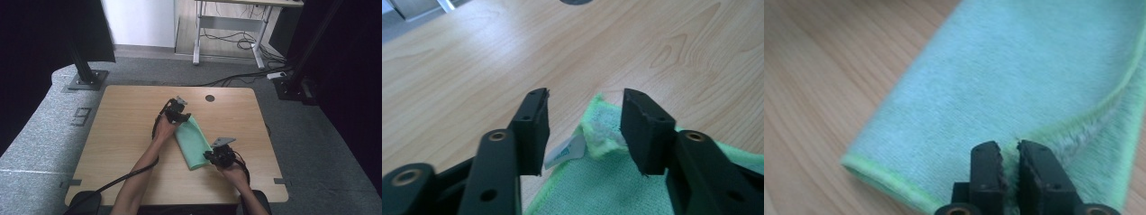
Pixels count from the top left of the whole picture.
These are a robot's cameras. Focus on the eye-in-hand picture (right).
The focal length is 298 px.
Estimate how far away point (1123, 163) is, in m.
0.139
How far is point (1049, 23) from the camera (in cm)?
18.7
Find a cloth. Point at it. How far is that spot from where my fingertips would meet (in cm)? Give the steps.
Where the fingertips would meet: pixel (1005, 172), depth ≈ 11.2 cm
Cloth: pixel (1022, 74), depth ≈ 17.2 cm
Ahead = object depth − fingertip depth = 17.2 − 11.2 = 6.0 cm
Right of the fingertips ≈ 1.4 cm
Down from the fingertips ≈ -5.2 cm
Distance = √(ahead² + right² + down²) = √(6.0² + 1.4² + (-5.2)²) = 8.1 cm
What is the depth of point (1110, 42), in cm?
18.1
